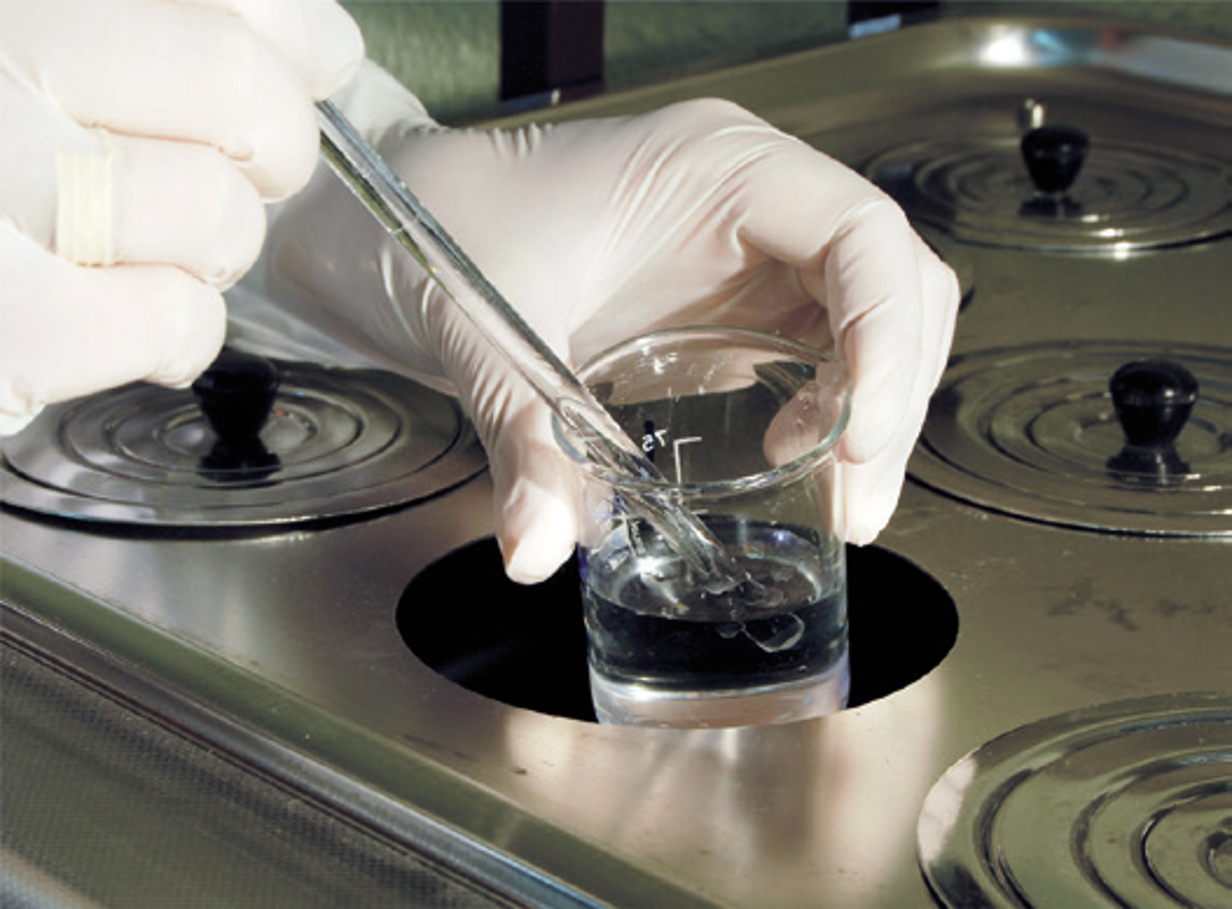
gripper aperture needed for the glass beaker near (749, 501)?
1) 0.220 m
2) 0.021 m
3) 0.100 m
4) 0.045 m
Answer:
4
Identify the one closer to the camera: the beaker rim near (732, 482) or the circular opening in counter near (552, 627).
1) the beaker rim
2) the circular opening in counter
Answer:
1
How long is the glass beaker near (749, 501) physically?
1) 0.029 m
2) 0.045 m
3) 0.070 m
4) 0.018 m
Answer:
3
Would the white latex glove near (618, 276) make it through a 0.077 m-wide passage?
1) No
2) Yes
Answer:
1
